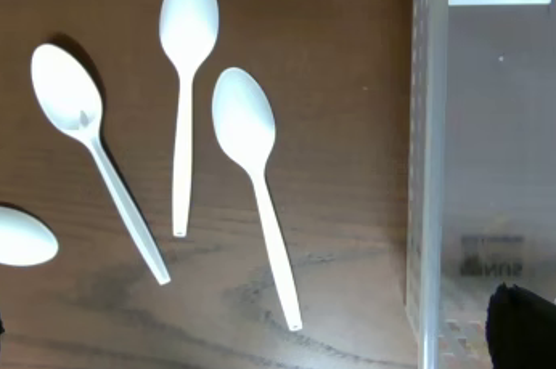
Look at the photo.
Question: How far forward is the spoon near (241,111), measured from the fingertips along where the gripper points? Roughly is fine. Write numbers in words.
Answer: twenty-three centimetres

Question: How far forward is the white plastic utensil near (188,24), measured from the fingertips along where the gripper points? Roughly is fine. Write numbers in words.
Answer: twenty-five centimetres

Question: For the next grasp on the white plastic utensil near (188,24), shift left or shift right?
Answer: left

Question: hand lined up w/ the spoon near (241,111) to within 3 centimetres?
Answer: no

